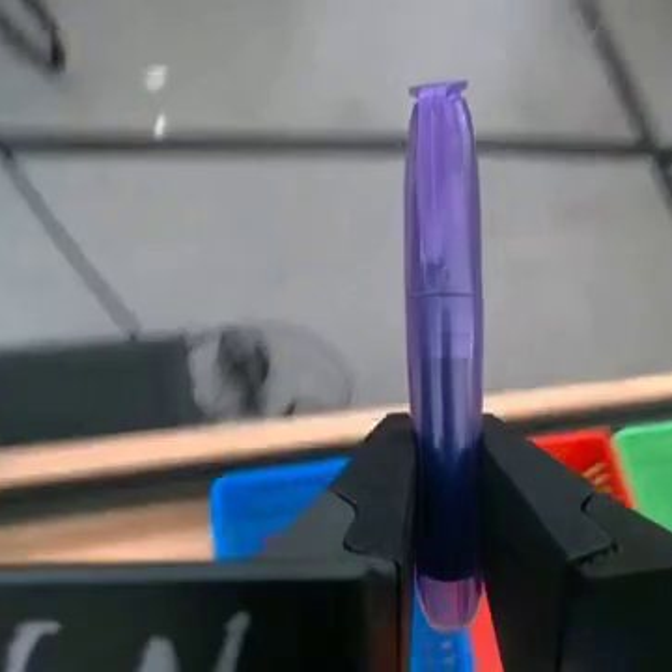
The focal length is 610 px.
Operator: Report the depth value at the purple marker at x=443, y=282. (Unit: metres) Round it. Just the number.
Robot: 0.09
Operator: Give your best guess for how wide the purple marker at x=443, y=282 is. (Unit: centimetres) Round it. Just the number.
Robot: 1
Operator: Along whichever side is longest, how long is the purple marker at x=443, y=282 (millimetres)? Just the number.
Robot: 86
